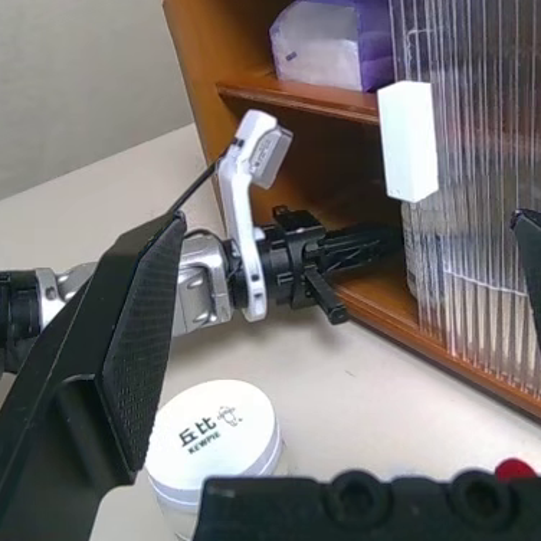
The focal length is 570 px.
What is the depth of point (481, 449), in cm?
29.8
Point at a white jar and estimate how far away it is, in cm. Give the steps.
Location: (216, 429)
Opposite edges: (154, 488), (271, 407)
Size in the image = √((271 - 154)² + (488 - 407)²) = 142 px
Actual size ≈ 5.3 cm
Distance from the camera = focal length × actual size / size in the image = 570 × 5.3 / 142 = 21.3 cm
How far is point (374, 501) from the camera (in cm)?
6.2
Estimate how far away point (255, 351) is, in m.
0.386
